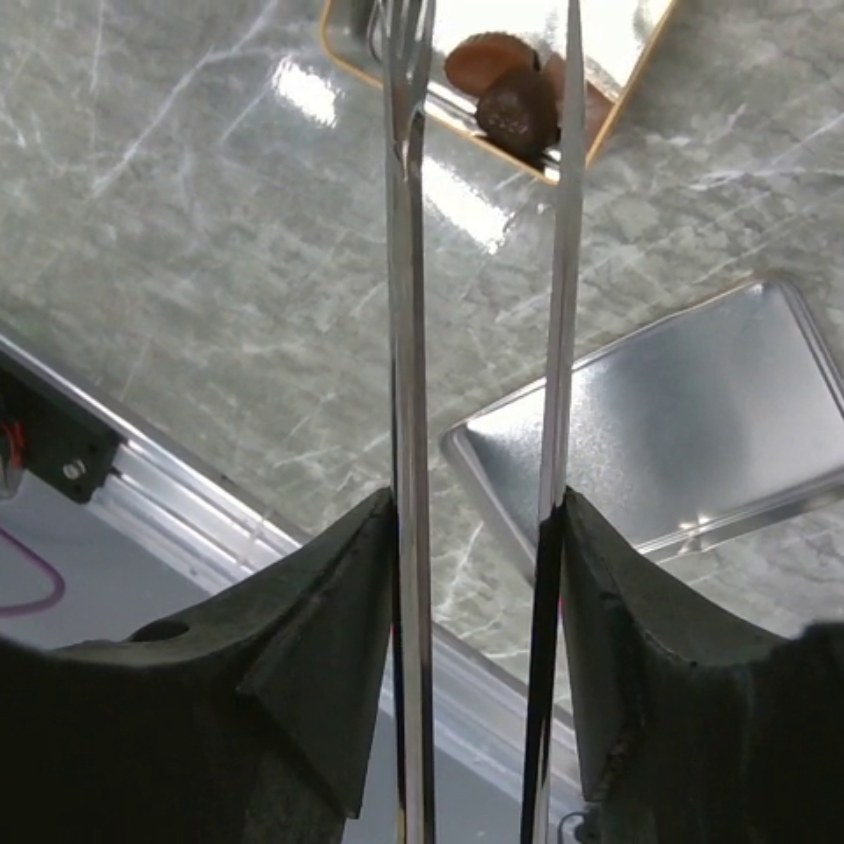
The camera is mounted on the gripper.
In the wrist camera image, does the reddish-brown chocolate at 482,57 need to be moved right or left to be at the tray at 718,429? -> right
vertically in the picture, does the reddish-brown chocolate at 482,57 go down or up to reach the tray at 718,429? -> down
